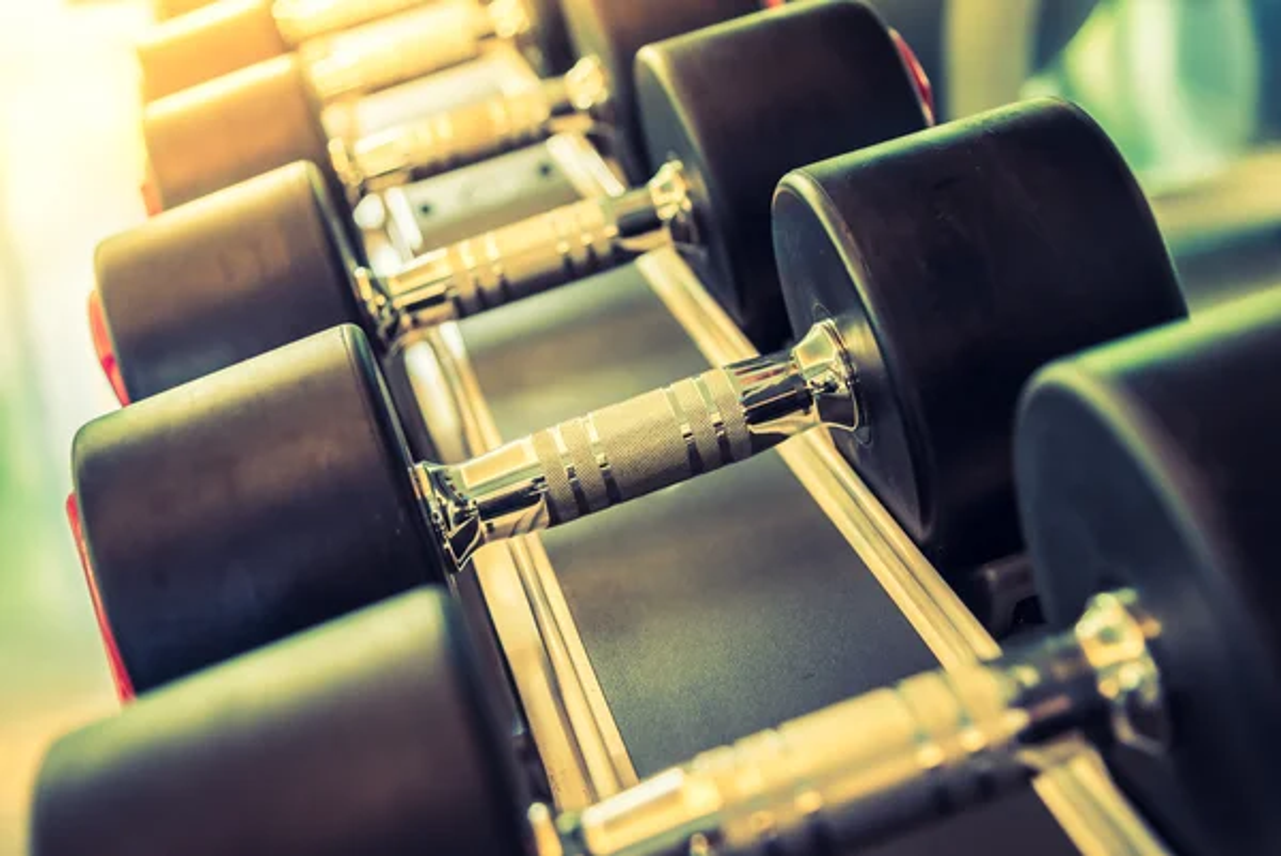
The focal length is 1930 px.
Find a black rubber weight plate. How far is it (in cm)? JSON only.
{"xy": [968, 297], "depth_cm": 57.4}
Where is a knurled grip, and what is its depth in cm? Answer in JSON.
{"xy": [643, 445], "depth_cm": 62.7}
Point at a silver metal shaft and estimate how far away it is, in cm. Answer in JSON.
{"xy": [639, 447], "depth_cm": 62.7}
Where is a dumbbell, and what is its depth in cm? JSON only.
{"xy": [859, 368], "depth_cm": 61.3}
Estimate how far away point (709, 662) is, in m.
0.62
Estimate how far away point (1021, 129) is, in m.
0.60
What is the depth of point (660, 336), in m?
0.78
